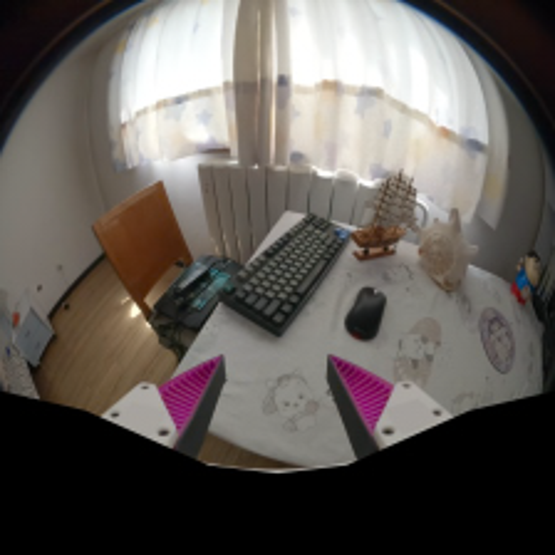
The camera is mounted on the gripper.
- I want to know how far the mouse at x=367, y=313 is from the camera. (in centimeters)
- It's 36.7 cm away.
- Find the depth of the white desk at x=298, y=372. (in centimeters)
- The white desk at x=298, y=372 sits about 31.1 cm away.
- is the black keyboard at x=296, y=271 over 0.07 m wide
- yep
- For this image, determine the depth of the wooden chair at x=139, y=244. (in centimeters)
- Around 65.0 cm.
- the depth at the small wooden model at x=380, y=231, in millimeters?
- The small wooden model at x=380, y=231 sits about 462 mm away.
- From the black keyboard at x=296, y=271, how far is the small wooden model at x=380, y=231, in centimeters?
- Roughly 22.9 cm in a straight line.
